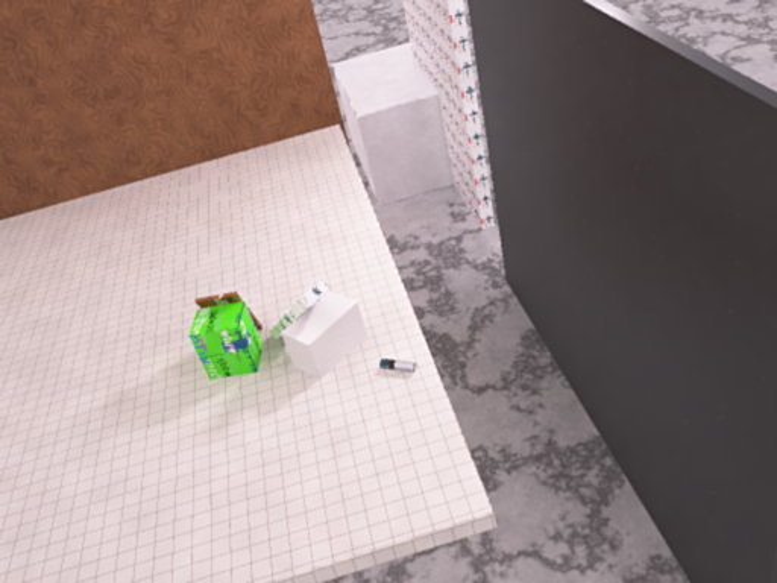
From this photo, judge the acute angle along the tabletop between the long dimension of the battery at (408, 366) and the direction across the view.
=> Approx. 22 deg
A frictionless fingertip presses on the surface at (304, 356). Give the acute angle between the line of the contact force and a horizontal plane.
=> Approx. 1 deg
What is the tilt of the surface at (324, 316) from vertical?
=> Approx. 90 deg
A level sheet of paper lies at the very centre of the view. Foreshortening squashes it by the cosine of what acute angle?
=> Approx. 54 deg
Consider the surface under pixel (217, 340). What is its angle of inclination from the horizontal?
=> Approx. 90 deg
